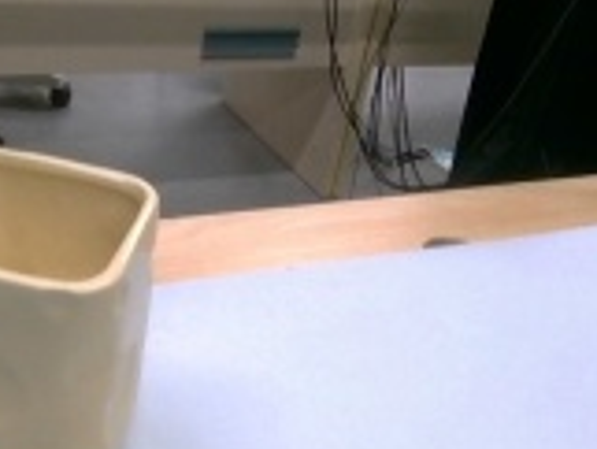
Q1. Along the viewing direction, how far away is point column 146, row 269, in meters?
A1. 0.294 m

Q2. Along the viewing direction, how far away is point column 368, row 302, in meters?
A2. 0.460 m

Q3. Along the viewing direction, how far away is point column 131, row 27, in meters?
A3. 1.461 m

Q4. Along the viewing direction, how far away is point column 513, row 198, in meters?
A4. 0.666 m

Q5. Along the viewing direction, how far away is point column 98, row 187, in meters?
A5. 0.302 m

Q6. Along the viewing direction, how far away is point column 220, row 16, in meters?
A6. 1.537 m

